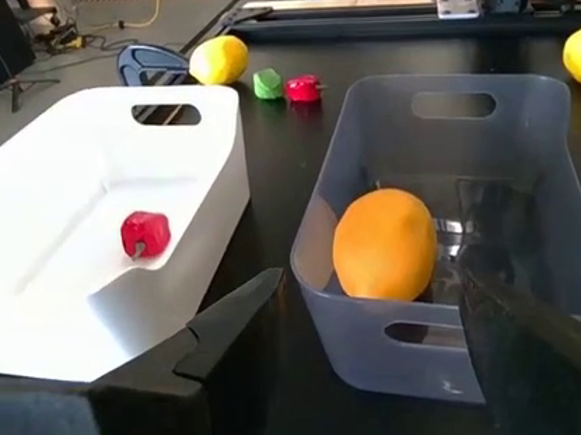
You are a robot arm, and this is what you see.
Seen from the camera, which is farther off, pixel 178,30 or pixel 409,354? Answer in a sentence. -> For pixel 178,30 versus pixel 409,354, the deeper object is pixel 178,30.
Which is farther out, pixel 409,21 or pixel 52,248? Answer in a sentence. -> Seen from the camera, of pixel 409,21 and pixel 52,248 the further one is pixel 409,21.
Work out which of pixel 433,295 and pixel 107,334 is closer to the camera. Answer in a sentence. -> The nearer to the camera, of pixel 433,295 and pixel 107,334, is pixel 107,334.
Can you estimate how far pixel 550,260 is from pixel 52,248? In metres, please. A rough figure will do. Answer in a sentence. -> The vector from pixel 52,248 to pixel 550,260 has a length of 0.33 m.
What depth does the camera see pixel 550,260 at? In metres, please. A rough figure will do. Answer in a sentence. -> The image puts pixel 550,260 at a depth of 0.26 m.
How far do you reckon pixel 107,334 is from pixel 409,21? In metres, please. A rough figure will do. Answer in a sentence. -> distance from pixel 107,334 to pixel 409,21 is roughly 0.52 m
